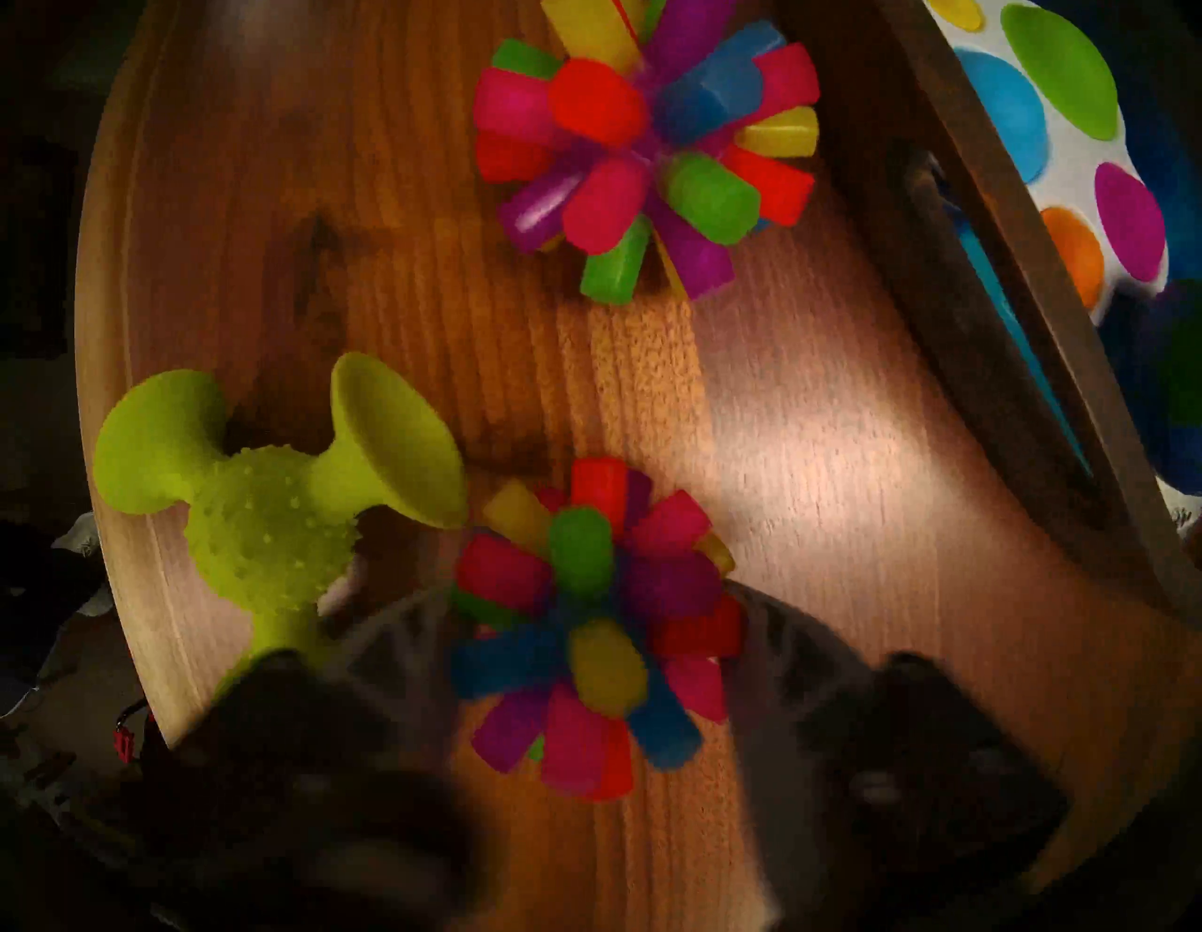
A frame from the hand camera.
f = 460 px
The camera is fourteen centimetres above the tabletop.
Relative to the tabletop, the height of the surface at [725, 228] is five centimetres.
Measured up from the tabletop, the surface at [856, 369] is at zero centimetres.
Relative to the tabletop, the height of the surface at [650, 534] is four centimetres.
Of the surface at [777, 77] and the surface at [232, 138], the surface at [232, 138] is lower.
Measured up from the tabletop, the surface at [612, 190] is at six centimetres.
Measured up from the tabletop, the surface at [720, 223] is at five centimetres.
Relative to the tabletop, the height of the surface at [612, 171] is six centimetres.
